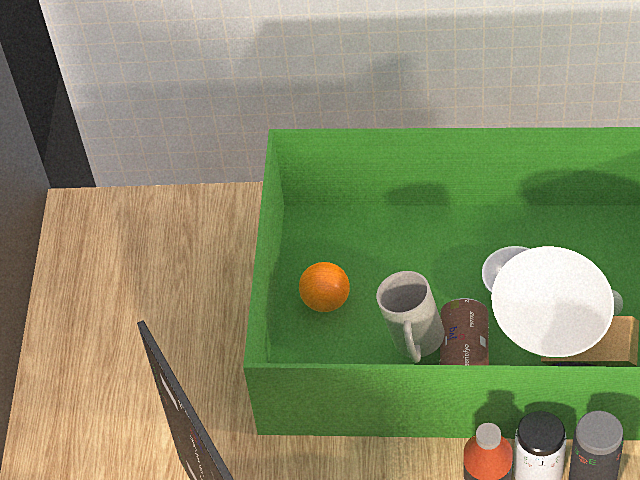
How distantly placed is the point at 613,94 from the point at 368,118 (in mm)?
417

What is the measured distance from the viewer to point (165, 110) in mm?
2555

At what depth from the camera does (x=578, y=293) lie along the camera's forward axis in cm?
197.1

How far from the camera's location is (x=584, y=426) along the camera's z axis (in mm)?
1812

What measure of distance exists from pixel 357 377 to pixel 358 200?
416 mm

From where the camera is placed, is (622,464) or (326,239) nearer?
(622,464)

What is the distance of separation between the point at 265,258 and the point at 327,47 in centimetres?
53.0

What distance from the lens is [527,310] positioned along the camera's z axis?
6.454 feet

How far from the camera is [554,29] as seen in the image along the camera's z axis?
7.816ft

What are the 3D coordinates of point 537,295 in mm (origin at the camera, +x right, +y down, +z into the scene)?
(290, 74, 1977)

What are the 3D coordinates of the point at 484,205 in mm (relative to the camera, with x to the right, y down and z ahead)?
(245, -51, 2208)

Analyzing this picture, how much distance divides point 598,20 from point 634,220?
37.6 cm

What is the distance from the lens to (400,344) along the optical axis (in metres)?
1.988

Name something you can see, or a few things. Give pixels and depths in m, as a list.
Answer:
- can [464,333]: 1.995 m
- bottle [487,455]: 1.805 m

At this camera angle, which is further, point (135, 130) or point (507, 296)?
point (135, 130)

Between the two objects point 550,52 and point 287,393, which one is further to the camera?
point 550,52

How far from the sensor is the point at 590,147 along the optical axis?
209.0 centimetres

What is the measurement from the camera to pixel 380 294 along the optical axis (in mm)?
1965
